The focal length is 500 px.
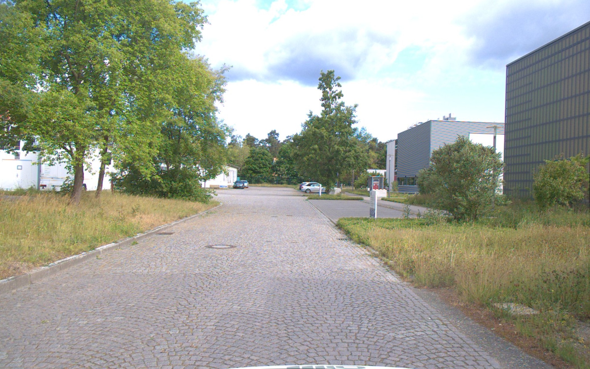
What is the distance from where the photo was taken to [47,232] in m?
10.8

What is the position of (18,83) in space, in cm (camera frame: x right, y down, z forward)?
(-861, -286, 1517)

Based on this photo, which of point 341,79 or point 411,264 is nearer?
point 411,264

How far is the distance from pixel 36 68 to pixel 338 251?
13017 millimetres

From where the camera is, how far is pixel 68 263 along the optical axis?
8.89 meters

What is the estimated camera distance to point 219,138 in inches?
1081

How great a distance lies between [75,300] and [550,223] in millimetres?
13355

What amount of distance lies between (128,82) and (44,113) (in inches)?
143

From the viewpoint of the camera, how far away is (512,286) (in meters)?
6.66

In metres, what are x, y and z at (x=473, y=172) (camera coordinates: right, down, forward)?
(6.17, -0.30, 17.58)

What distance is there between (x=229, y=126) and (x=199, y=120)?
75.6 inches

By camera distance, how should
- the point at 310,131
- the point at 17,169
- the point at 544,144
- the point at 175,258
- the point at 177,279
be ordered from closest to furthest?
the point at 177,279 → the point at 175,258 → the point at 544,144 → the point at 17,169 → the point at 310,131

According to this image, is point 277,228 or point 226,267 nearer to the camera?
point 226,267

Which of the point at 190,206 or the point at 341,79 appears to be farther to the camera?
the point at 341,79

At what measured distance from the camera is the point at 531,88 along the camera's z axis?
34.3 meters

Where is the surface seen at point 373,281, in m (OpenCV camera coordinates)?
(1.19, 1.54, 8.00)

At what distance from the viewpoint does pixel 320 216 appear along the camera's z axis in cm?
2533

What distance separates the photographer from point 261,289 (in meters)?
7.18

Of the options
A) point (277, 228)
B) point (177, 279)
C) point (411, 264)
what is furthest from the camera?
point (277, 228)

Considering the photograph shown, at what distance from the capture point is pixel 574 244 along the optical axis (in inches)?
445

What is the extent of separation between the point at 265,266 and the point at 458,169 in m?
10.7

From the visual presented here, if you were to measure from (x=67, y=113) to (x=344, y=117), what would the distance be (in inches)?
1632

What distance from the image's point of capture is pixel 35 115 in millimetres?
15700
